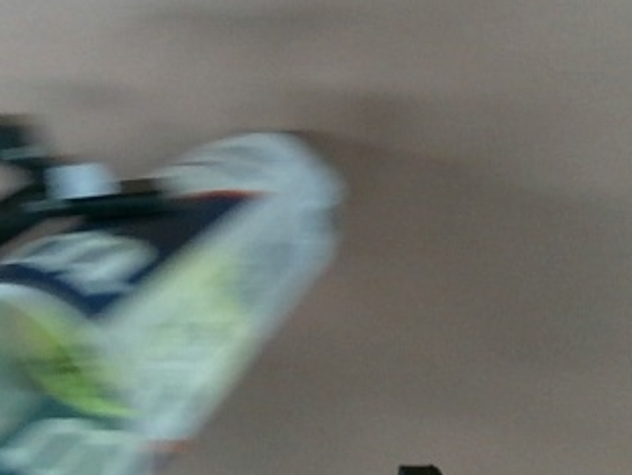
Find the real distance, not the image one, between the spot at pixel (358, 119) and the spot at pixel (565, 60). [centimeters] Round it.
About 9 cm.
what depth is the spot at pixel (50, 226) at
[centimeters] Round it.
About 24 cm.
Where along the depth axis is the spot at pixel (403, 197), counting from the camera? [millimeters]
About 355 mm.
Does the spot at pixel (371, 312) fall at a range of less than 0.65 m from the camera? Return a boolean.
True
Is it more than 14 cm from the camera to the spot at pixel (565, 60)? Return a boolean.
True
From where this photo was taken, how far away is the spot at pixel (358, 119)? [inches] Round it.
About 14 in.
